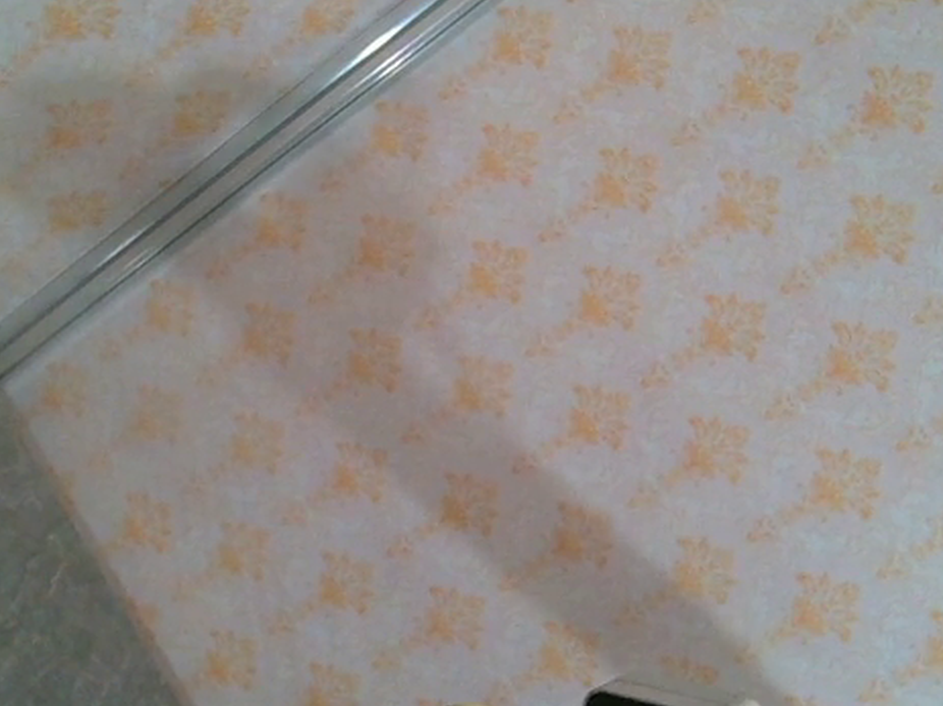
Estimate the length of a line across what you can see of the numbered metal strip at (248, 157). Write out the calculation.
Physical size ≈ 3.8 cm
Edges: (233, 137), (263, 176)
Size in pixels = √((263 − 233)² + (176 − 137)²) = 49 px
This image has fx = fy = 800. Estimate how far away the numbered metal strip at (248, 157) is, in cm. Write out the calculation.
Distance from the camera = focal length × physical size / size in pixels = 800 × 3.8 / 49 = 62.0 cm
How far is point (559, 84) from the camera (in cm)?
63.2
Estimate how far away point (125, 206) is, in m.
0.657
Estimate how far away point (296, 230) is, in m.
0.675
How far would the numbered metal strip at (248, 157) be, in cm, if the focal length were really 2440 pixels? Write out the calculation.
Distance from the camera = focal length × physical size / size in pixels = 2440 × 3.8 / 49 = 189.2 cm
